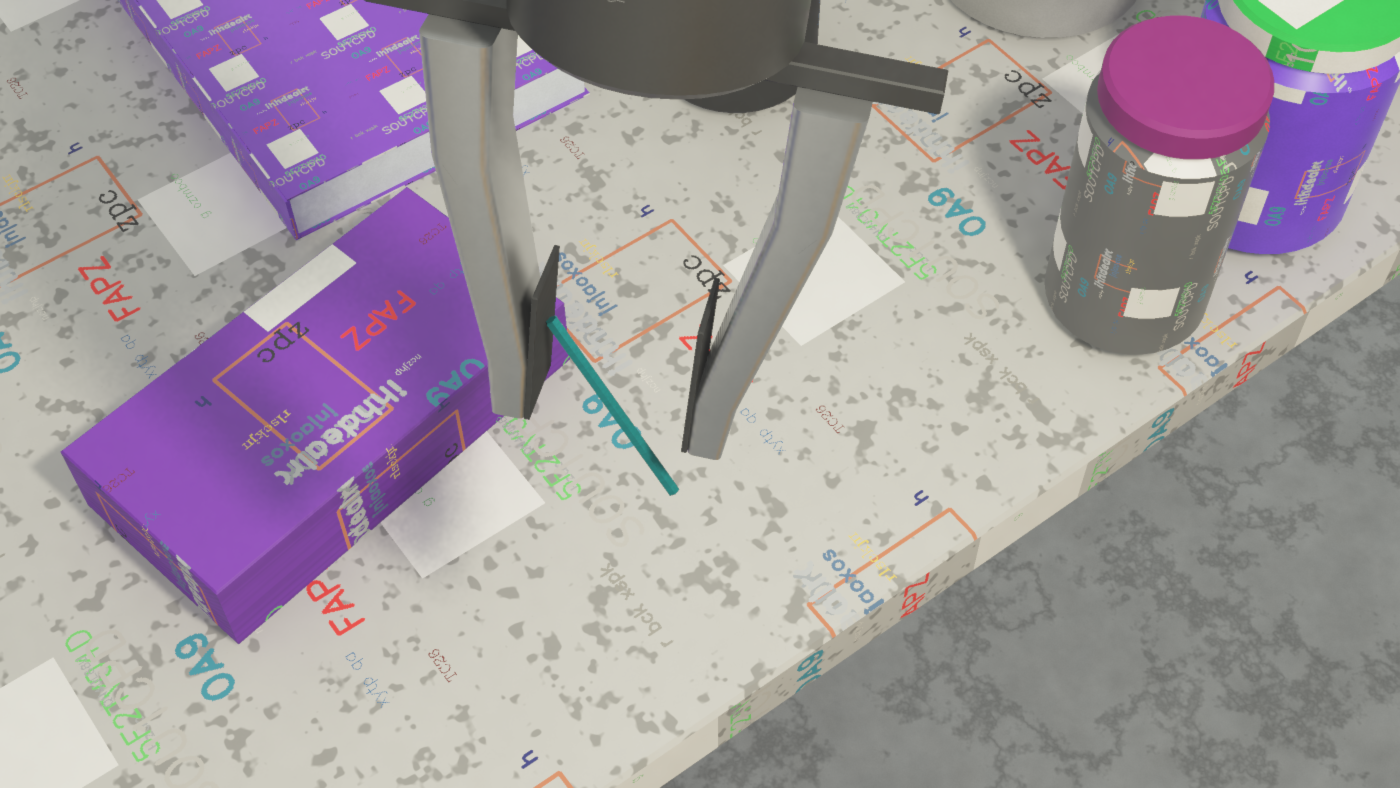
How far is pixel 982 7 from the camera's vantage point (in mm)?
859

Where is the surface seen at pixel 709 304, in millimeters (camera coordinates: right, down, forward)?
(2, -22, 464)

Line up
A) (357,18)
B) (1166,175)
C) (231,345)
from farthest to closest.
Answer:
(357,18)
(231,345)
(1166,175)

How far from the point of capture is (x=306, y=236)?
2.622 ft

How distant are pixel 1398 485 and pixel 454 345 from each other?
1.25m

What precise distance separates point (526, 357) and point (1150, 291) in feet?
1.08

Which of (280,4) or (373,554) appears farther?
(280,4)

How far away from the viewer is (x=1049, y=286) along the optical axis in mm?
765

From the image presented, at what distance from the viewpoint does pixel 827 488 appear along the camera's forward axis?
0.72m

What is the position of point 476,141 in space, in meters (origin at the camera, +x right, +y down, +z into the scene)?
(-0.051, -0.058, 0.429)

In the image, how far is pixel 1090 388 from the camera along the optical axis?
752mm

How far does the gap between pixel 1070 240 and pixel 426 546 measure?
27.5 centimetres

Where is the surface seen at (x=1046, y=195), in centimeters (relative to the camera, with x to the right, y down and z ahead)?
(15.0, -8.6, 81.1)

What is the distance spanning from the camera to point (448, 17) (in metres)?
0.42

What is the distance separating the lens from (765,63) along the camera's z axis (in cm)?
39.5

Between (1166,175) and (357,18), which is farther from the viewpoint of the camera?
(357,18)

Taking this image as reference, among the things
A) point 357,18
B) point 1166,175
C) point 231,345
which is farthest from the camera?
point 357,18

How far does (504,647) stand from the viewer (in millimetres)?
687

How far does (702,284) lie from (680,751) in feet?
0.68

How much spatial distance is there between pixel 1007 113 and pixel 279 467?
36.2cm

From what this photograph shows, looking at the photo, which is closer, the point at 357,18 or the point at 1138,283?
the point at 1138,283

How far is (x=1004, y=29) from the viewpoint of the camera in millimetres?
862

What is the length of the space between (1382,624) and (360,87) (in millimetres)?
1159
